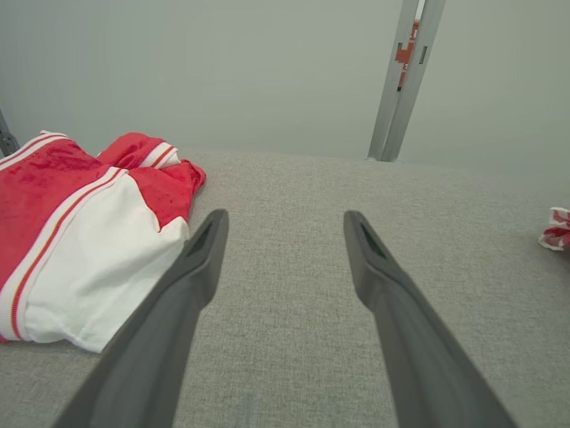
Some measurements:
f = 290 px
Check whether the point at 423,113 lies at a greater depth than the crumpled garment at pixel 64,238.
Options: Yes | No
Yes
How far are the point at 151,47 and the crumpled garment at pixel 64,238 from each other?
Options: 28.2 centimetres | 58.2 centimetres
58.2 centimetres
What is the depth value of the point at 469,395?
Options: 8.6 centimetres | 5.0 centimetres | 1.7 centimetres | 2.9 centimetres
5.0 centimetres
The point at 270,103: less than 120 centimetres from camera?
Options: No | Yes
Yes
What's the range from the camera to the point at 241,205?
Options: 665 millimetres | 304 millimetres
304 millimetres
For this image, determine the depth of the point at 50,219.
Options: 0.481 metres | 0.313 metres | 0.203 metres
0.203 metres
